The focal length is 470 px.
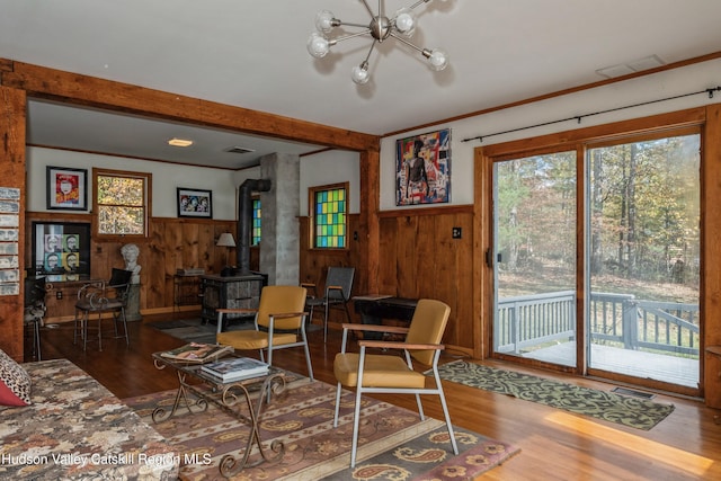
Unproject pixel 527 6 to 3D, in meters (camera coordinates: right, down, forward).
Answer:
(0.96, -1.35, 2.69)

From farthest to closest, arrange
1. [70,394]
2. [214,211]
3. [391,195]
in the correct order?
[214,211] > [391,195] > [70,394]

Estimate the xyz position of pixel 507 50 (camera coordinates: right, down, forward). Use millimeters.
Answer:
(1037, -1343, 3289)

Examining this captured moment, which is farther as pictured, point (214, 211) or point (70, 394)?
point (214, 211)

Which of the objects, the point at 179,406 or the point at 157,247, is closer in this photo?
the point at 179,406

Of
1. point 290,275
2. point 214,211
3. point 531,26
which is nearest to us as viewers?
point 531,26

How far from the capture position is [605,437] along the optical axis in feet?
9.27

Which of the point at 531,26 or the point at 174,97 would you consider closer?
the point at 531,26

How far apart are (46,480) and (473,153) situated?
14.3 feet

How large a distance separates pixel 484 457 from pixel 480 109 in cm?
341

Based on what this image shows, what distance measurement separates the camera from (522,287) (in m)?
4.61

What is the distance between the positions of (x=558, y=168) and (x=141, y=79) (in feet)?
12.3

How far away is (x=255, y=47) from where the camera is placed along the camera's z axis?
3.25 meters

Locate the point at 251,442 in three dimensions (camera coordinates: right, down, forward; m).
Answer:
(-0.55, 1.03, 2.38)

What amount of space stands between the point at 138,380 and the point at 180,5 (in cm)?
299

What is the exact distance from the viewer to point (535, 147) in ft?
14.5

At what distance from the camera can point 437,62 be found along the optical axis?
245 cm

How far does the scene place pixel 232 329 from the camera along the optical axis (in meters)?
6.51

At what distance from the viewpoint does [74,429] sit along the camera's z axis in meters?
1.91

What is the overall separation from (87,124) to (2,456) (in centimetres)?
476

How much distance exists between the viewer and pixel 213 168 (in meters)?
8.42

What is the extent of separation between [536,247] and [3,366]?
13.6 feet

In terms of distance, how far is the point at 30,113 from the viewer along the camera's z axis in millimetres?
4973
